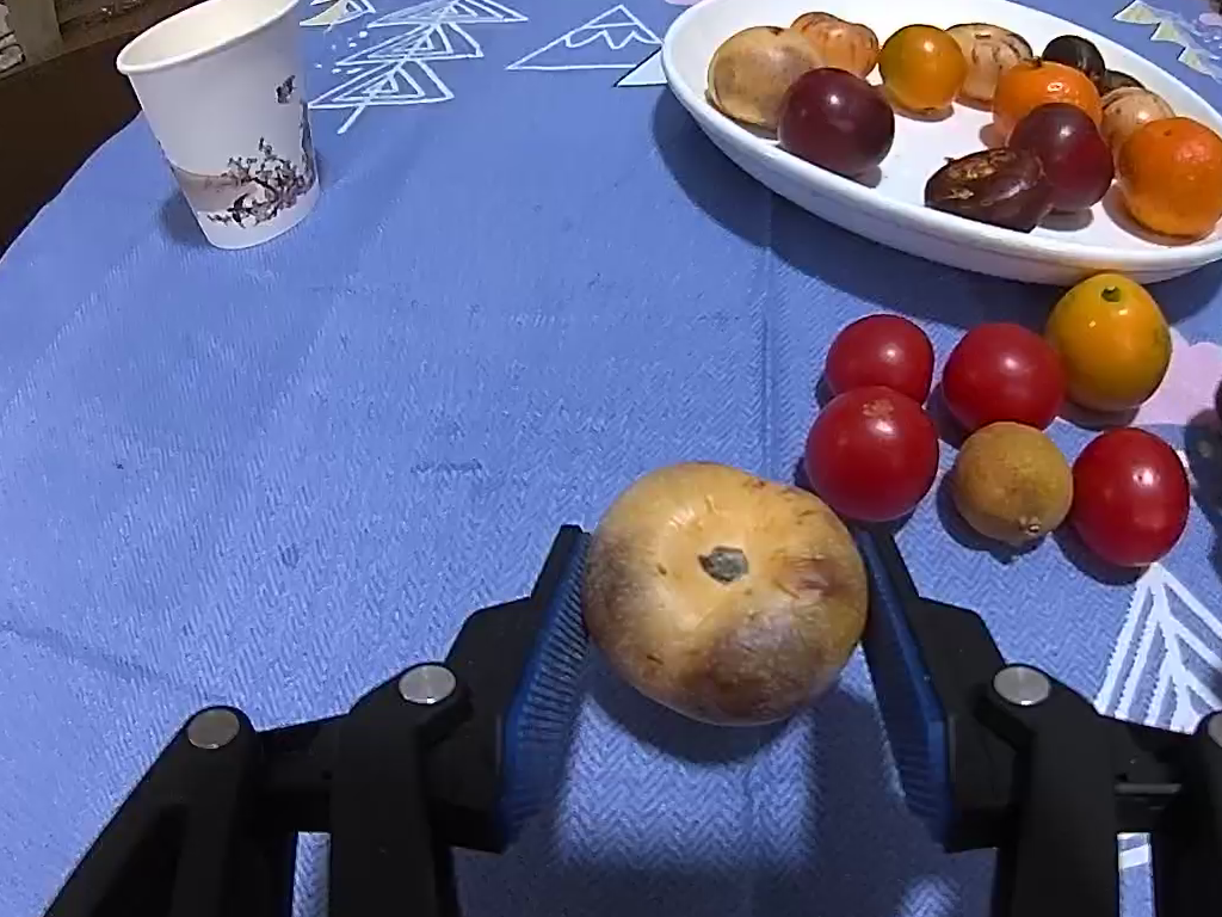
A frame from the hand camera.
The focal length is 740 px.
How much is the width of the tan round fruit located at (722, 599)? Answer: 0.042 m
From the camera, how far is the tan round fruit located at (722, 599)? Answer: 0.100 m
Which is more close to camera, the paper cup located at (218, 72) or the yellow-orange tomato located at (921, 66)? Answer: the paper cup
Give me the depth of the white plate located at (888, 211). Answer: 0.191 m
